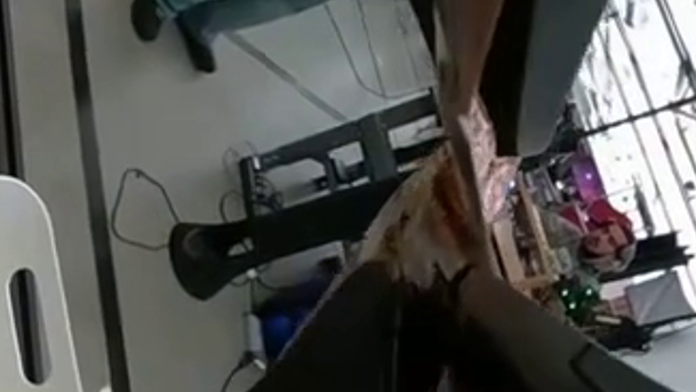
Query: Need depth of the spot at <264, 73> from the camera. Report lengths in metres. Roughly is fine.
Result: Approx. 3.1 meters.
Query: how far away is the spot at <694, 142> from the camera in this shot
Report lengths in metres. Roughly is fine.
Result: Approx. 3.7 meters.
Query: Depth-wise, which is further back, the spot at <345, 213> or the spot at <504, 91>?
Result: The spot at <345, 213>.
